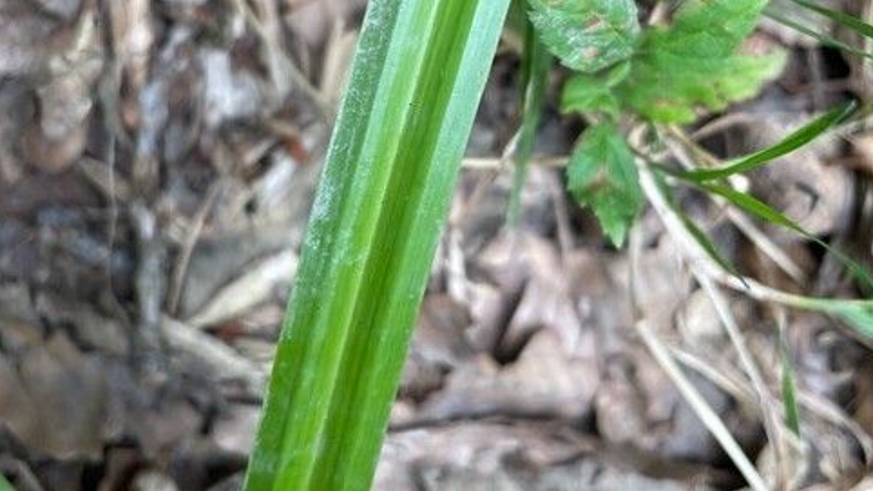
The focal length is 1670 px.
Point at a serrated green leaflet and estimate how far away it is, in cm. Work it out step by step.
Pixel: (698, 60)
Edges: (625, 105), (767, 2)
Apparent size = sqrt((767 - 625)**2 + (105 - 2)**2) = 175 px
Physical size ~ 3.2 cm
Depth = focal length * physical size / apparent size = 1670 * 3.2 / 175 = 30.5 cm
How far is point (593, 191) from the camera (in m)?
0.315
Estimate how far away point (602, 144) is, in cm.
31.6
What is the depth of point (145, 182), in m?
0.337
